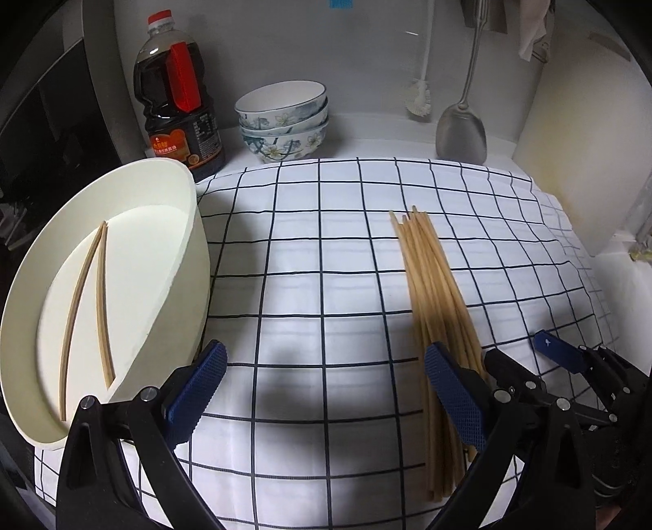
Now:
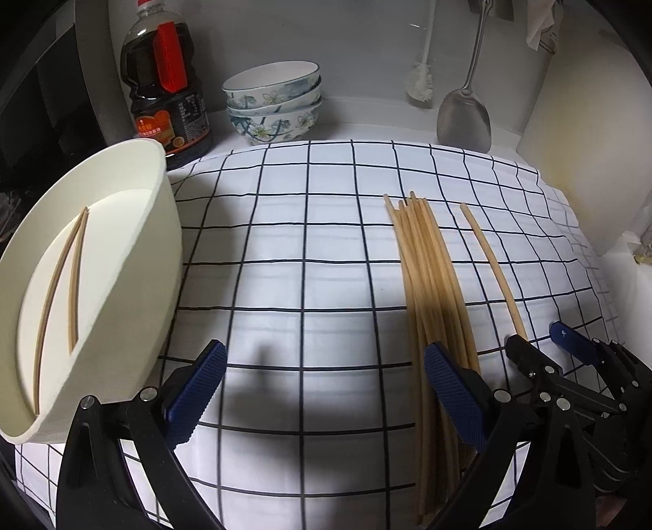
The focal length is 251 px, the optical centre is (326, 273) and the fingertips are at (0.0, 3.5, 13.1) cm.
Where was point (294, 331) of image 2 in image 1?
[315, 334]
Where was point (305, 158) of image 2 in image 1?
[316, 176]
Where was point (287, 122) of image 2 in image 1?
[298, 142]
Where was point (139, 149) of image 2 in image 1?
[161, 168]
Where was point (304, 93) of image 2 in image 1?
[313, 115]
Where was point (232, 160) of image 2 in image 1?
[247, 178]
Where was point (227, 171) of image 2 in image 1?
[244, 189]
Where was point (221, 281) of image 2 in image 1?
[247, 291]
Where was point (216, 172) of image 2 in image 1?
[232, 190]
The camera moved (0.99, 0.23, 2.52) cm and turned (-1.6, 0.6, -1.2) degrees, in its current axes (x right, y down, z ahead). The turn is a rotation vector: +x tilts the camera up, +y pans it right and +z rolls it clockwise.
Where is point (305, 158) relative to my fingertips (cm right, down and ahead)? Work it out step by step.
Match in image 1: (316, 176)
Lens distortion: too large to triangulate
Estimated depth ≈ 24.2 cm
Right of the camera ≈ -2.1 cm
Down from the camera ≈ -11.9 cm
From the fingertips = (right, down, depth) - fingertips = (-2.1, -11.9, 24.2) - (0.0, 3.5, 13.1) = (-2.1, -15.4, 11.1) cm
Is that point where the fingertips would close? no
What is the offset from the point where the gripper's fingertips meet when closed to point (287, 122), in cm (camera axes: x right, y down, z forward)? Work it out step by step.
Match in image 1: (298, 142)
Lens distortion: too large to triangulate
Estimated depth ≈ 23.6 cm
Right of the camera ≈ -4.2 cm
Down from the camera ≈ -16.4 cm
From the fingertips = (right, down, depth) - fingertips = (-4.2, -16.4, 23.6) - (0.0, 3.5, 13.1) = (-4.2, -19.9, 10.5) cm
Is that point where the fingertips would close? no
